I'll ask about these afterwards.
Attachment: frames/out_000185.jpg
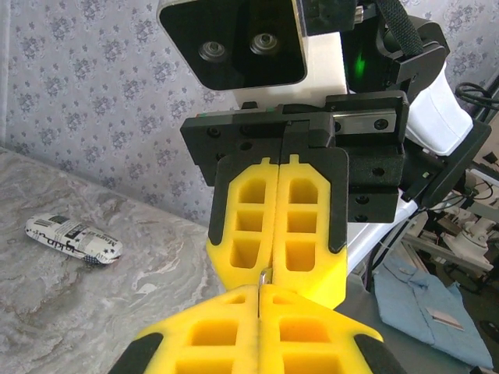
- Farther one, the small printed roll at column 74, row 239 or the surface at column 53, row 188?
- The surface at column 53, row 188.
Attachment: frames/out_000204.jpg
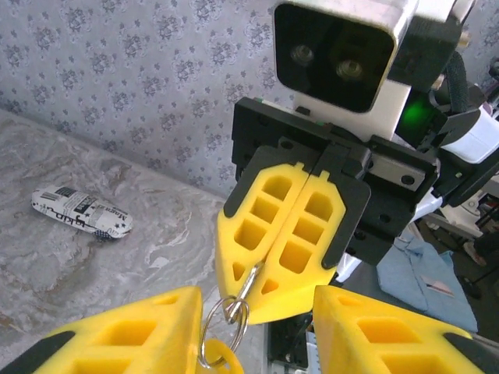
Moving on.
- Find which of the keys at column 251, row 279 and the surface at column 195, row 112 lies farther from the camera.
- The surface at column 195, row 112.
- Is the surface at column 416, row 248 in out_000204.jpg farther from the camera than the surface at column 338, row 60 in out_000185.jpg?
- Yes.
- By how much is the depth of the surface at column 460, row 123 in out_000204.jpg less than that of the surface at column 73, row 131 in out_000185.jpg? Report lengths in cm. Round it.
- 52 centimetres.
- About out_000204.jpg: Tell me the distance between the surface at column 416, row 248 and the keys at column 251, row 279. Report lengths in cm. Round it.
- 98 centimetres.
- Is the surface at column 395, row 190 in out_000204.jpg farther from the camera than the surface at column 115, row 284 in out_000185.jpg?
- No.
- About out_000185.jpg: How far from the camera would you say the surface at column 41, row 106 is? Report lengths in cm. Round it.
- 73 centimetres.
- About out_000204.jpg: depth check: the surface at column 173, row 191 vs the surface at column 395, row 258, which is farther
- The surface at column 395, row 258.
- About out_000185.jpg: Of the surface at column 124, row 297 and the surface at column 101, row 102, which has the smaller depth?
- The surface at column 124, row 297.
